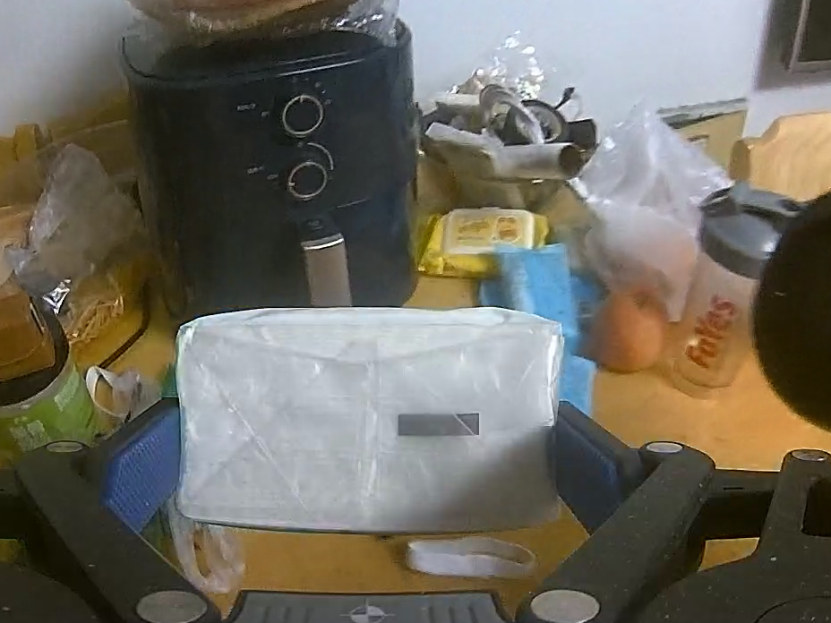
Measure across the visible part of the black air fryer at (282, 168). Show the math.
True size ≈ 22.7 cm
Edge pixels: (140, 176), (415, 161)
Apparent size = sqrt((415 - 140)^2 + (176 - 161)^2) = 275 px
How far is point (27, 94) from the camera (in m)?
0.73
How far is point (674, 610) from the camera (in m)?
0.05
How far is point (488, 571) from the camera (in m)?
0.41
